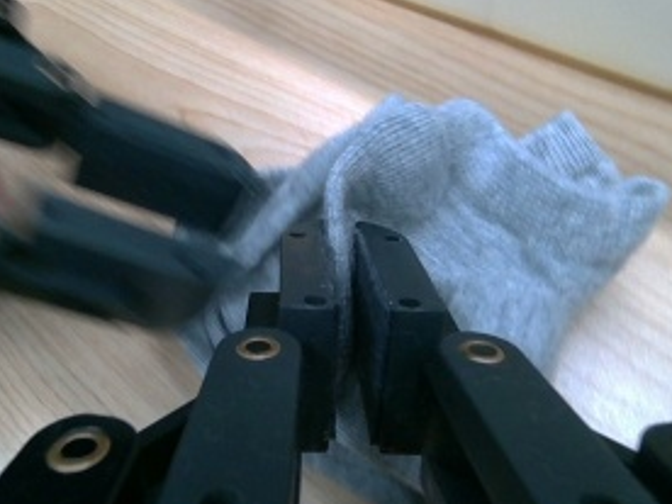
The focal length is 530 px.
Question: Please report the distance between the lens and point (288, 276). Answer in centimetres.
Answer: It's roughly 8.2cm from the lens.

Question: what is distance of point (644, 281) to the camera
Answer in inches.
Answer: Estimated at 5.1in.

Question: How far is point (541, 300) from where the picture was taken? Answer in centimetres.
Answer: Estimated at 11.0cm.

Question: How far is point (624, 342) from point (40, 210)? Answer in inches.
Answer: Approximately 4.8in.

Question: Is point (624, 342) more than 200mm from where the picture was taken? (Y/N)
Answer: N

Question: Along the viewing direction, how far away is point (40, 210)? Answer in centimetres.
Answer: Estimated at 8.6cm.

